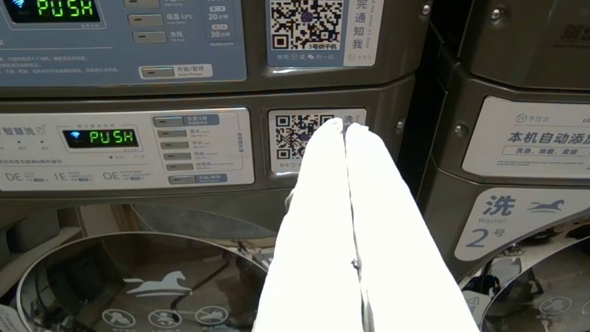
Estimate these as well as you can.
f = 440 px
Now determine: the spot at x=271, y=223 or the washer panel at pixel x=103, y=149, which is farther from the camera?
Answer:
When the spot at x=271, y=223 and the washer panel at pixel x=103, y=149 are compared by camera distance, the farther is the spot at x=271, y=223.
